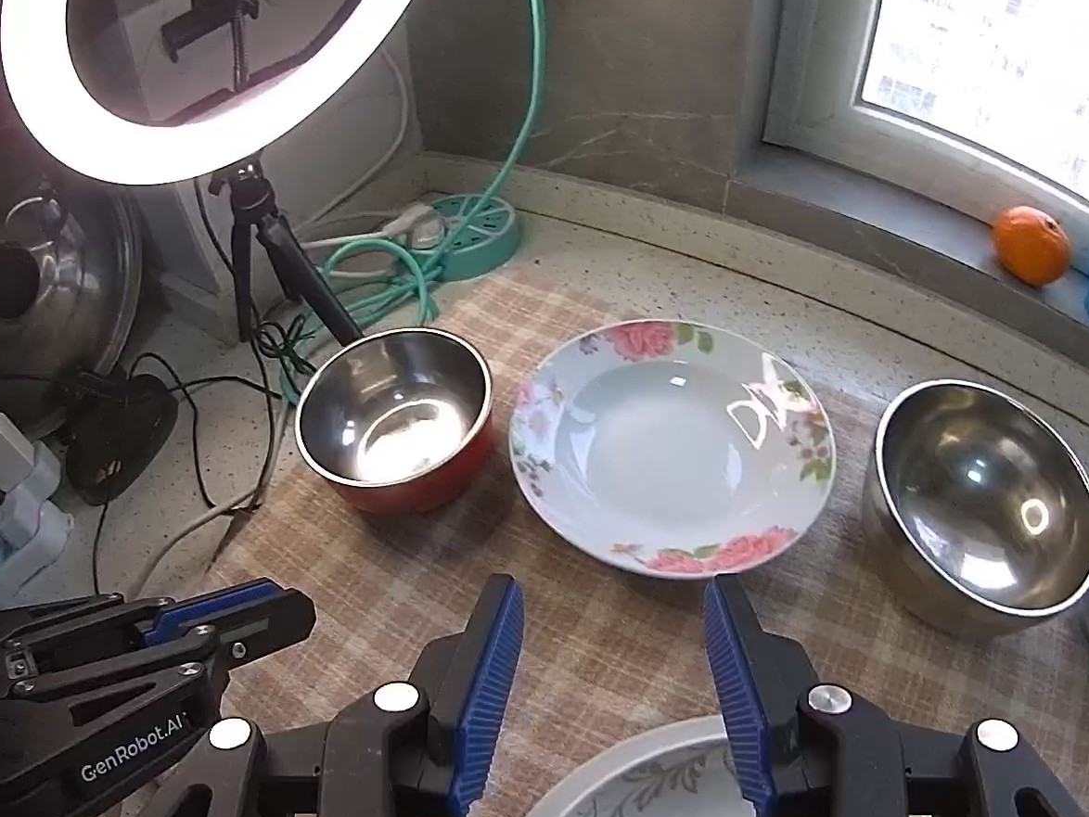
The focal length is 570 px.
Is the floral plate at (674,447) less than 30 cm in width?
yes
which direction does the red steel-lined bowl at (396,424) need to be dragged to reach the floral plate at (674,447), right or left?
right
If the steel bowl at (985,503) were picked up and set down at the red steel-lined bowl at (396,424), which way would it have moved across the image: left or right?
left
